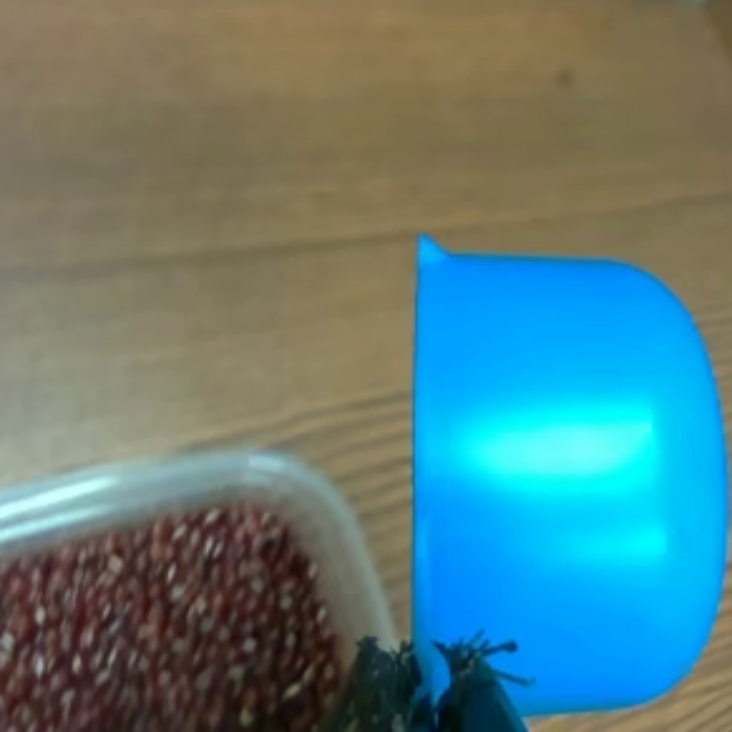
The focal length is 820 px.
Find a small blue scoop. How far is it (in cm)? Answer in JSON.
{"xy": [569, 479], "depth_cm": 11.2}
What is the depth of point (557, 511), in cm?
11.1
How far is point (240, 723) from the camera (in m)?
0.270
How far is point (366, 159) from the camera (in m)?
0.429
